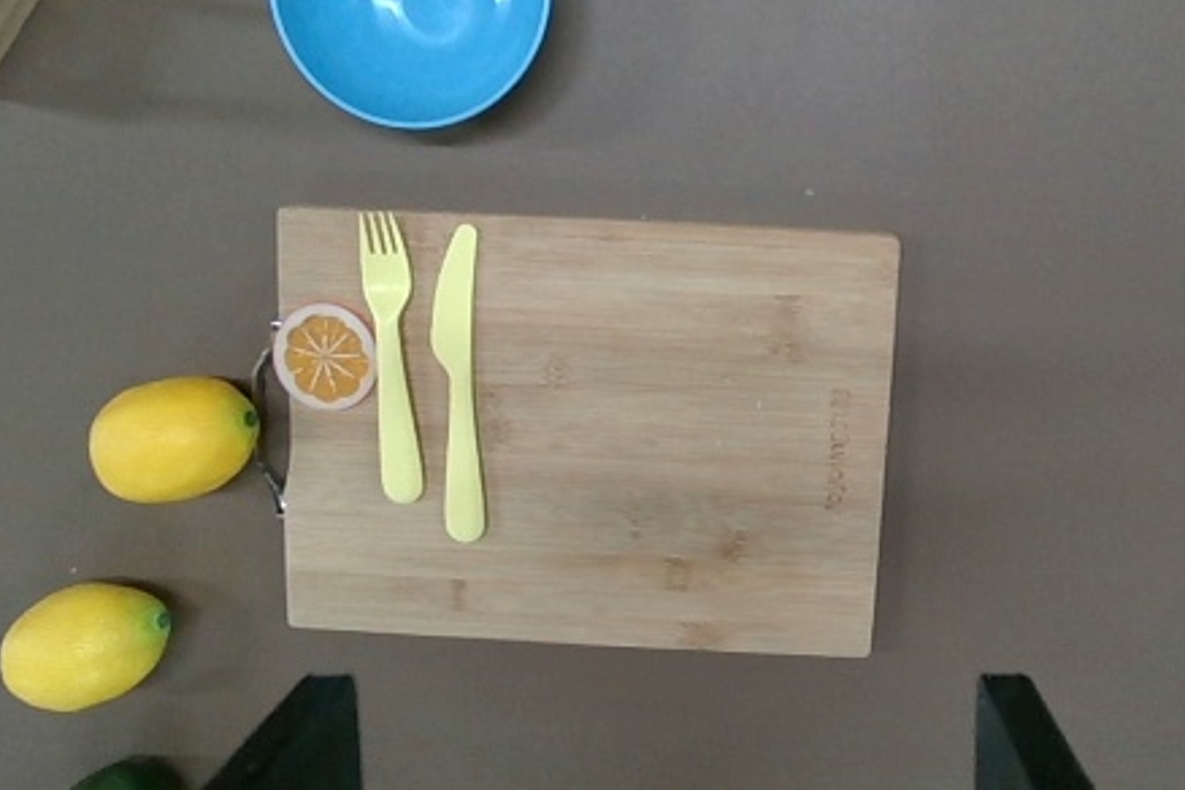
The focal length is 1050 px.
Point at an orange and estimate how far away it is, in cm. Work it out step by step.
Position in the image: (323, 355)
Endpoints: (324, 304), (324, 409)
Size in the image = 409 - 304 = 105 px
True size ≈ 5.7 cm
Depth = focal length × true size / size in the image = 1050 × 5.7 / 105 = 57.0 cm
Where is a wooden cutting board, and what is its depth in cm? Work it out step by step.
Position in the image: (683, 382)
Endpoints: (293, 415), (882, 447)
Size in the image = √((882 - 293)² + (447 - 415)²) = 590 px
True size ≈ 32.0 cm
Depth = focal length × true size / size in the image = 1050 × 32.0 / 590 = 56.9 cm
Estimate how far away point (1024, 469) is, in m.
0.581
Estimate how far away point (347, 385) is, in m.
0.561
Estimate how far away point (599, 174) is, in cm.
55.9
